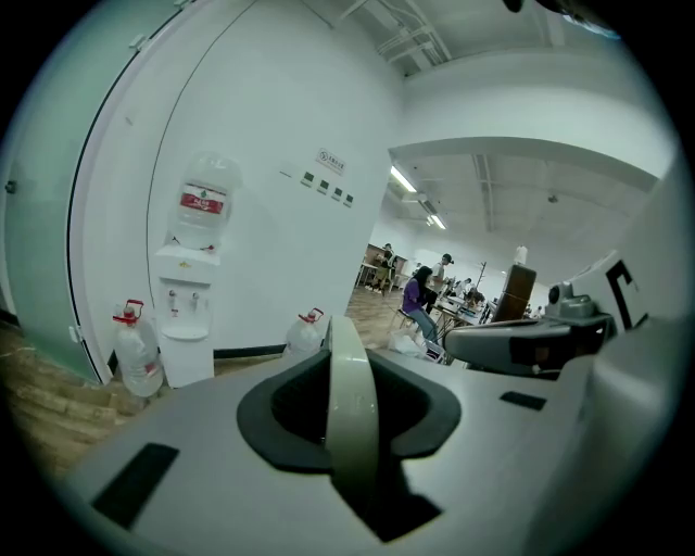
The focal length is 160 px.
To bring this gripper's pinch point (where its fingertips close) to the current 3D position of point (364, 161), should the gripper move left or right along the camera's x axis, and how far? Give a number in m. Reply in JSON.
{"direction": "right", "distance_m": 0.143}

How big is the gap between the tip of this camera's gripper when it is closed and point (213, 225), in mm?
842

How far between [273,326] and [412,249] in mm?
5579

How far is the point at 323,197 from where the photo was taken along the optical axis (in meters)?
1.11

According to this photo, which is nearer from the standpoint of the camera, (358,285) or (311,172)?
(311,172)

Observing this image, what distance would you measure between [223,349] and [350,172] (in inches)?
65.20

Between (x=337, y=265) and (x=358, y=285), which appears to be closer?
(x=337, y=265)

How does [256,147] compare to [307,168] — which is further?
[307,168]

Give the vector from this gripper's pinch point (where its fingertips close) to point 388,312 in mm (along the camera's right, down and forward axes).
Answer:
(895, 752, 3315)

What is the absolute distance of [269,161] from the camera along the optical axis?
80.4 cm

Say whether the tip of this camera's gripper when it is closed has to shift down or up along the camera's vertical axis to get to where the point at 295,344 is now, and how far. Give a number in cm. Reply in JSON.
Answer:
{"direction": "down", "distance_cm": 46.5}

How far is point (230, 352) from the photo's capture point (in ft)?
3.32

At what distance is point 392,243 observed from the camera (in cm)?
500.4

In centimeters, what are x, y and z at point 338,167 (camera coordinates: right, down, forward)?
(-6.0, -80.1, 109.2)

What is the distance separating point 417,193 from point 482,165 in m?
1.63

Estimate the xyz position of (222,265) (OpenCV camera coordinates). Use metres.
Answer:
(-0.738, -0.056, 0.836)

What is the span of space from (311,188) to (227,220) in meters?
0.57

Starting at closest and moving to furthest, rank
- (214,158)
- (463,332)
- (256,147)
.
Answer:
1. (463,332)
2. (214,158)
3. (256,147)

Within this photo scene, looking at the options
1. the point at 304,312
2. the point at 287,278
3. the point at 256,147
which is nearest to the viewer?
the point at 256,147

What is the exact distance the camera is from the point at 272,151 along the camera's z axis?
78.8 centimetres

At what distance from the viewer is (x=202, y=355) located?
652 mm

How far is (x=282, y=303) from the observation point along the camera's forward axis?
118.3 cm

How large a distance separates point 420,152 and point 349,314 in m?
2.39

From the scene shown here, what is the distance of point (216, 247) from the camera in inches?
26.90

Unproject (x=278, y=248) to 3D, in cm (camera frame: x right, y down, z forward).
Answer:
(-44.9, -17.8, 103.2)

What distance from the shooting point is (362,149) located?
1.15 meters

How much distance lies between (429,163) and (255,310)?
3.96 m
